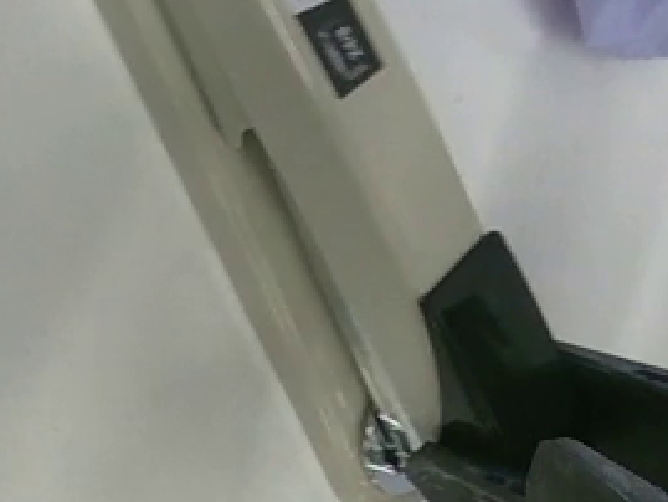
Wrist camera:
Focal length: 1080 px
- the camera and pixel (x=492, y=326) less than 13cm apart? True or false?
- False.
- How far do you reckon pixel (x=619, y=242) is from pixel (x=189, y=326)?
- 15.3cm.
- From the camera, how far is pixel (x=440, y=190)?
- 19.7cm.
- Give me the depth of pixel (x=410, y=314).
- 19.3cm.
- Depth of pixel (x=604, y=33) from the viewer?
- 28.0cm.
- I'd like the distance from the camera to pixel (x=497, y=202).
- 27.9cm.
